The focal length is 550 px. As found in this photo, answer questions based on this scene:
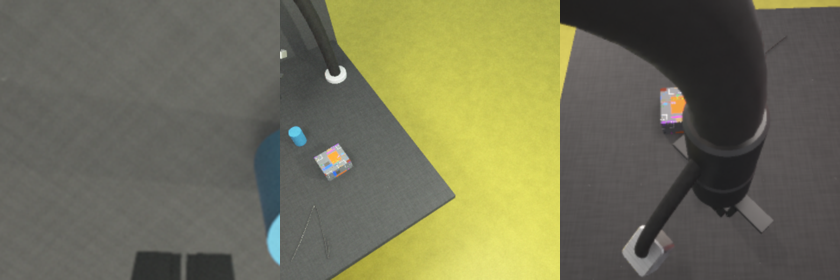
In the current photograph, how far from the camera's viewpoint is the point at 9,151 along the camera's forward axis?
311 millimetres

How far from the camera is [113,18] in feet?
0.881

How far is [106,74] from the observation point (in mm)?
283

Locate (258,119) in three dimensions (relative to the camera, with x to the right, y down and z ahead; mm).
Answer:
(63, -11, 289)

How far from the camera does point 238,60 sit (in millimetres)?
274

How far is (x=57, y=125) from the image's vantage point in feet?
0.985

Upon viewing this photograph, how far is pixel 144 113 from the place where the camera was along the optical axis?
29.3 centimetres

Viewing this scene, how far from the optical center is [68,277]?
0.356 metres

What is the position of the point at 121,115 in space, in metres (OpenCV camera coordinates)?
(-0.010, -0.013, 0.294)

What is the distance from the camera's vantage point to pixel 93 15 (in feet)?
0.882

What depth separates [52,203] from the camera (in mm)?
327
